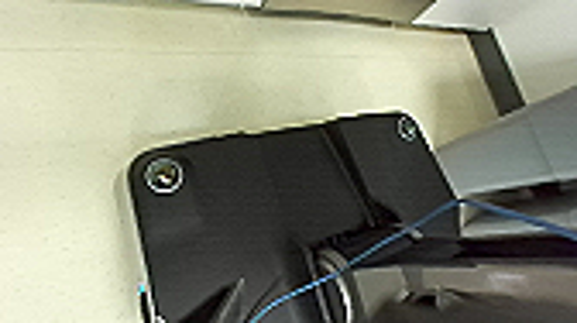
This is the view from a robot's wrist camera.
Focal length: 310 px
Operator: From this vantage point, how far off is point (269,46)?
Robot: 100.2 cm
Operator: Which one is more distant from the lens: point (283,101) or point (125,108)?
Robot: Point (283,101)
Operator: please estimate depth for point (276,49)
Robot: 100.9 cm
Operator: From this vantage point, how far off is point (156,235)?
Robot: 45.9 cm
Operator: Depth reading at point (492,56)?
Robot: 140.6 cm
